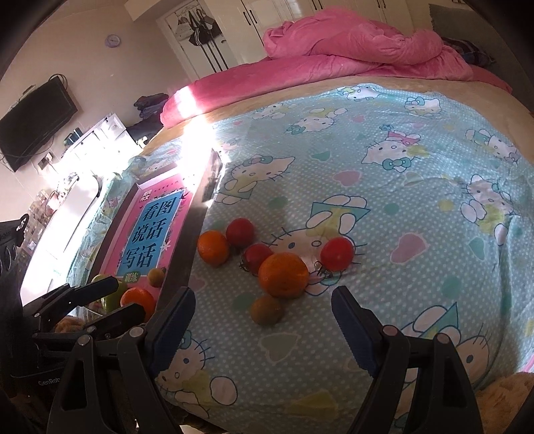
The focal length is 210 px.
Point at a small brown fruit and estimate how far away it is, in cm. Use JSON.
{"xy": [267, 309], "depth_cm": 15.8}
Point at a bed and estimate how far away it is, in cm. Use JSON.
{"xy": [401, 207], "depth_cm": 17.7}
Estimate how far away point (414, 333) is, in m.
0.106
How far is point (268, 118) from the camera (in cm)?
42.2
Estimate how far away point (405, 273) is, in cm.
13.7
